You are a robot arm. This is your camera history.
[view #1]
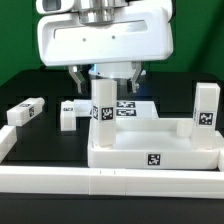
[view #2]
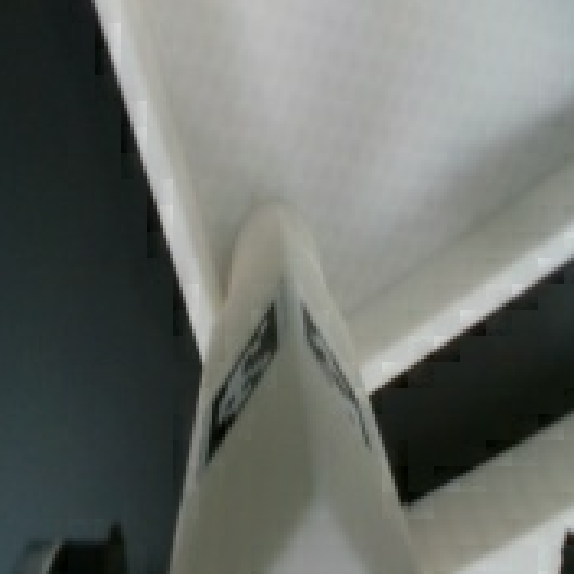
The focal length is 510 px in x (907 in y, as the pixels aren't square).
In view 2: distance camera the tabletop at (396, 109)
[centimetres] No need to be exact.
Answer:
Approx. 18 cm
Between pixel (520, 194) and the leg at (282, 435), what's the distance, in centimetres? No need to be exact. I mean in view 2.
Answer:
Approx. 15 cm
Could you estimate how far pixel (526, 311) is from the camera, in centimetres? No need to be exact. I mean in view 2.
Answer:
Approx. 21 cm
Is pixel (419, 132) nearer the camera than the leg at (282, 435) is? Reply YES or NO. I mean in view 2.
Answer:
NO
